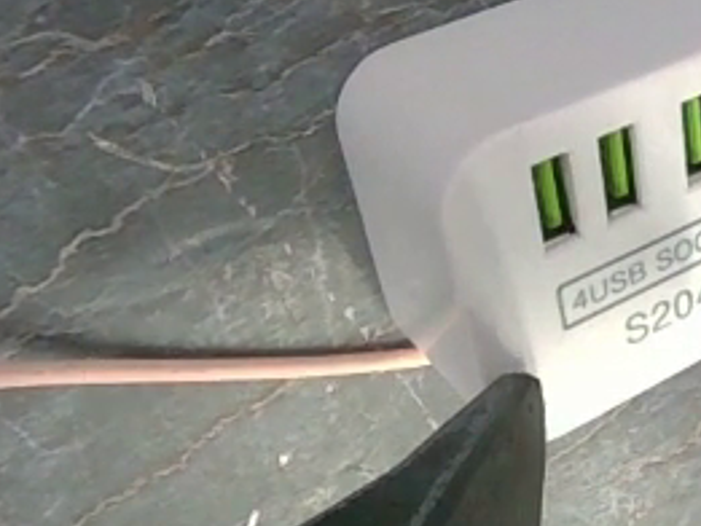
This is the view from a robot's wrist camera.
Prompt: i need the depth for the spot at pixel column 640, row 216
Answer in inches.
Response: 5.7 in

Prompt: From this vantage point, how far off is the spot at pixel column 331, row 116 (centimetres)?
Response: 15.7 cm

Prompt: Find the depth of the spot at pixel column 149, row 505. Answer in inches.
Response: 6.9 in

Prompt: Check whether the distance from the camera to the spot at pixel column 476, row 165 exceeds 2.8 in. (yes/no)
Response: yes

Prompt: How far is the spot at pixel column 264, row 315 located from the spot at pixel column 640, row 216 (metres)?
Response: 0.054 m

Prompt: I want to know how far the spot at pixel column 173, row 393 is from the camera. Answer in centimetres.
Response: 16.8 cm

